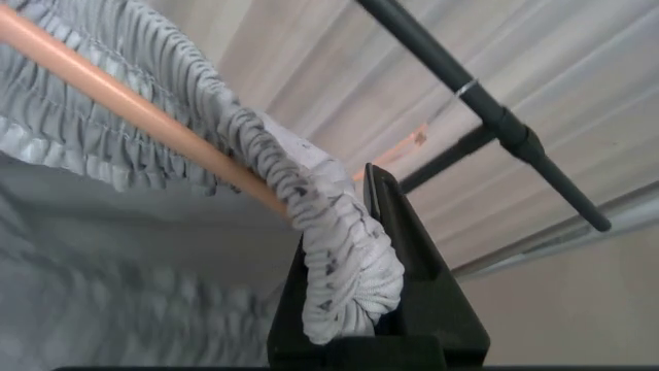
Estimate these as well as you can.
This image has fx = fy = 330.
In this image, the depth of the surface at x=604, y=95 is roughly nine hundred ninety-two millimetres.
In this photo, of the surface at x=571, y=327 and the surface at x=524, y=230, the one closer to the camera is the surface at x=571, y=327.
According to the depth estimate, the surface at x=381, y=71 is one thousand six millimetres from the camera.
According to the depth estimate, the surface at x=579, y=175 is one thousand two hundred three millimetres from the camera.
